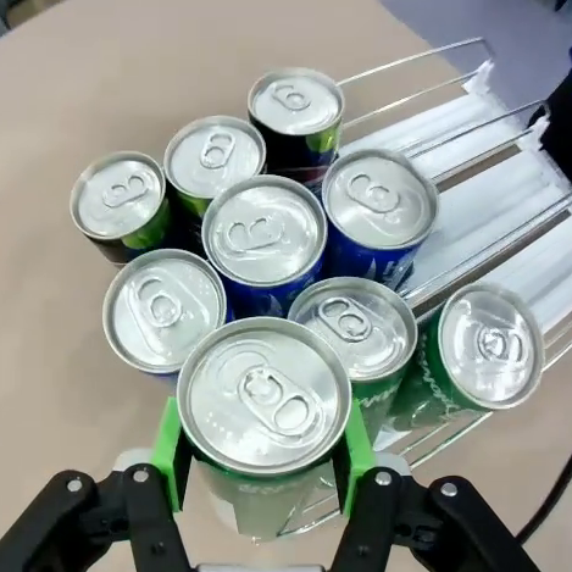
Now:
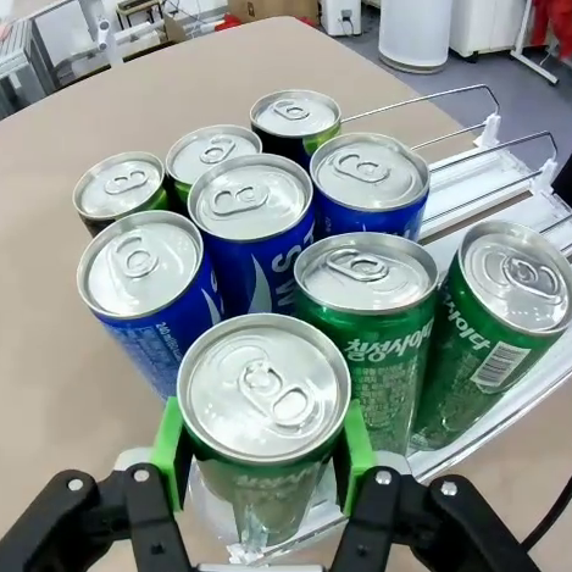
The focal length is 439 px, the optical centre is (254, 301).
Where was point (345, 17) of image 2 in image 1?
out of view
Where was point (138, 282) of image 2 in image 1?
[167, 333]
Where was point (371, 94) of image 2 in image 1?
[355, 28]
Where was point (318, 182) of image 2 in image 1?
[330, 210]
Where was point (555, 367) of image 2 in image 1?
hidden
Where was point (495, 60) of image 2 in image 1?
out of view
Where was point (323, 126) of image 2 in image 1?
[327, 120]
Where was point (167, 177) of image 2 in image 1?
[169, 186]
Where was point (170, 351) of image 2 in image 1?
hidden
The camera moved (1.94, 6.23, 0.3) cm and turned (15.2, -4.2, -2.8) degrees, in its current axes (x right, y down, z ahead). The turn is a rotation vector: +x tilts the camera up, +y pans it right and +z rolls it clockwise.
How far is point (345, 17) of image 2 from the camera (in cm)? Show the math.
Same point in image 1: out of view, so can't triangulate
Depth ~ 219.2 cm
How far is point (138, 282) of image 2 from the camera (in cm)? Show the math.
Same point in image 1: (167, 333)
Lens distortion: small
With the camera's turn undone = (167, 333) rotated by (-15.2, 4.2, 2.8) degrees = (192, 450)
Disparity in y = 450 - 282 = 168 px
Pixels from centre = 450 - 301 = 149 px
Depth = (focal length * move down - pixels from centre * move ahead) / disparity = (439 * 6.23 - 149 * 0.3) / 168 = (2734.97 - 44.7) / 168 = 2690.27 / 168 = 16.0 cm
